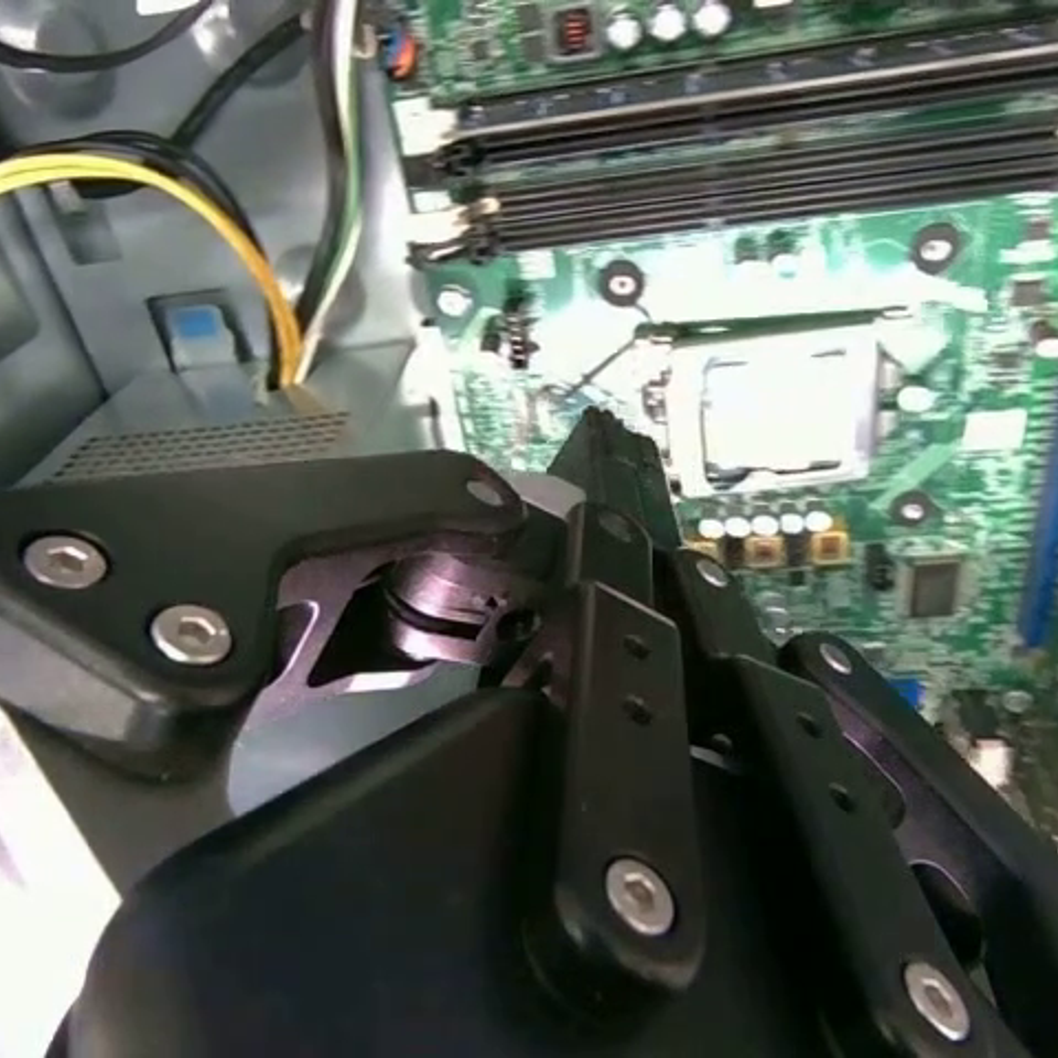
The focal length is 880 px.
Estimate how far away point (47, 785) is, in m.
0.066
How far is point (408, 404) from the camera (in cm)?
23.2
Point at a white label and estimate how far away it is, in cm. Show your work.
Pixel: (990, 430)
Opposite edges: (966, 429), (1023, 429)
Span in pixels = 1023 - 966 = 57 px
Physical span ≈ 1.5 cm
Depth = focal length * physical span / span in pixels = 880 * 1.5 / 57 = 23.2 cm
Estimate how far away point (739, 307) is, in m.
0.221
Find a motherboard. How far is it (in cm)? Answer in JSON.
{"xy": [858, 247], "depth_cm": 21.1}
